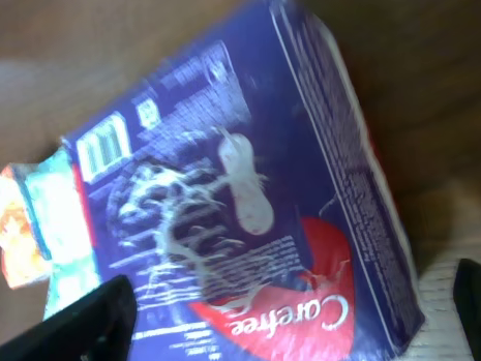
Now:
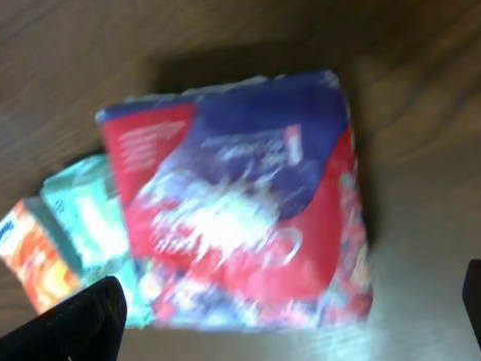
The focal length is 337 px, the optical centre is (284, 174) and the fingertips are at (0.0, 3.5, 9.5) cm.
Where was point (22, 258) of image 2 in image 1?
[1, 225]
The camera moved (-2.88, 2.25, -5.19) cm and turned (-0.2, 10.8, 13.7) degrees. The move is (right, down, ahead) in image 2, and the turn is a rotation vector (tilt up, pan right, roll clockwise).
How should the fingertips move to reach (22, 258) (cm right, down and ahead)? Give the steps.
Same point in image 1: (1, 225)
Lens distortion: small
With the camera's turn undone = (1, 225) rotated by (0.2, -10.8, -13.7) degrees = (-102, 322)
Shift in x = -102 - 22 = -124 px
Pixels from centre = -102 - 284 = -386 px
Depth = (focal length × move right - pixels from centre × move ahead) / shift = (337 × (-2.88) - (-386) × (-5.19)) / (-124) = (-970.56 - 2003.34) / (-124) = -2973.9 / (-124) = 24.0 cm
Right of the camera ≈ -19.0 cm
Down from the camera ≈ 6.0 cm
Offset = (right, down, depth) - fingertips = (-19.0, 6.0, 24.0) - (0.0, 3.5, 9.5) = (-19.0, 2.5, 14.5) cm
Between the fingers? no
